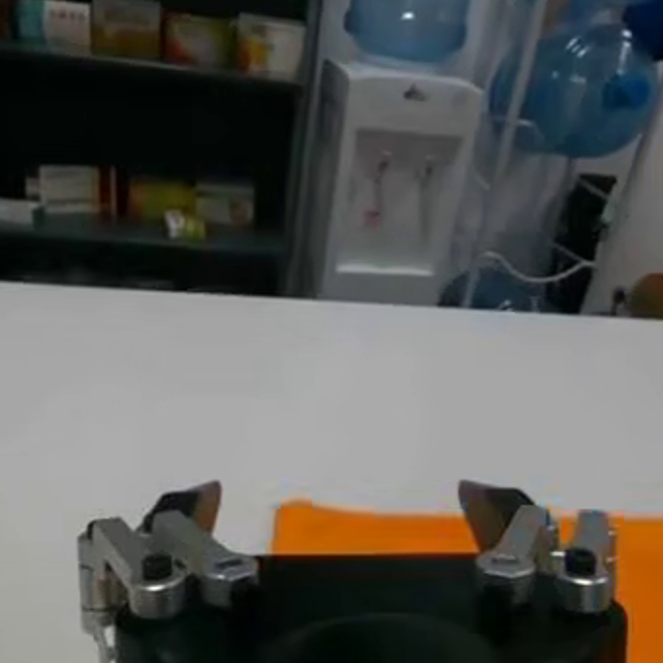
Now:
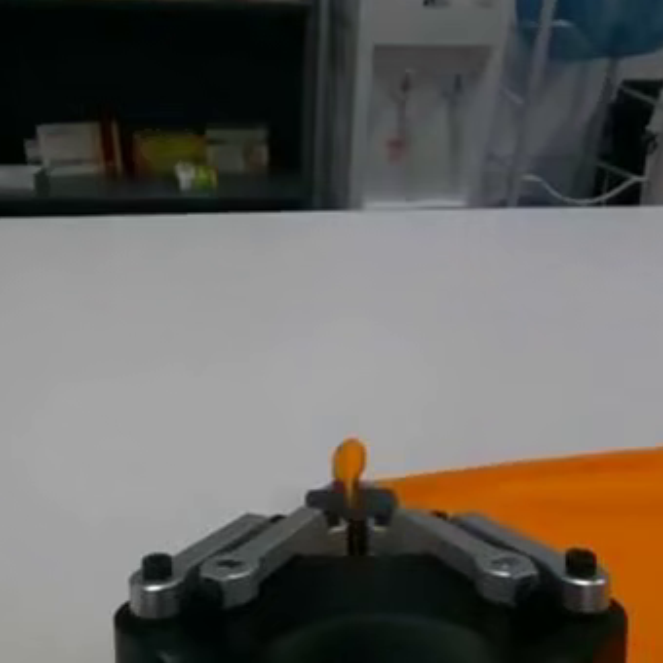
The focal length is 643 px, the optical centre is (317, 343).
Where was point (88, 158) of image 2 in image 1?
[85, 199]
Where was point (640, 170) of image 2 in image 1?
[591, 255]
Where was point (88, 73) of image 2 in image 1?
[93, 121]
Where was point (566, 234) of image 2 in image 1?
[492, 333]
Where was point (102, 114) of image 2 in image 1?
[102, 160]
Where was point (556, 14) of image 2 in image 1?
[521, 114]
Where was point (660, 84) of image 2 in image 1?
[612, 180]
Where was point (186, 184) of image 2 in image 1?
[175, 232]
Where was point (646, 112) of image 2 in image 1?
[599, 204]
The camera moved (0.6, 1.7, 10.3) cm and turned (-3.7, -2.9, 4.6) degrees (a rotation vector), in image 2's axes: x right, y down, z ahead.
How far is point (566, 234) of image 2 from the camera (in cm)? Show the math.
In image 1: (492, 333)
Lens distortion: small
With the camera's turn undone = (492, 333) rotated by (3.7, 2.9, -4.6) degrees = (525, 275)
Disparity in x = 525 - 566 = -41 px
Pixels from centre = 525 - 317 = 208 px
Depth = (focal length · move right - pixels from centre · move ahead) / disparity = (643 · 0.6 - 208 · 10.3) / (-41) = (385.8 - 2142.4) / (-41) = -1756.6 / (-41) = 42.8 cm
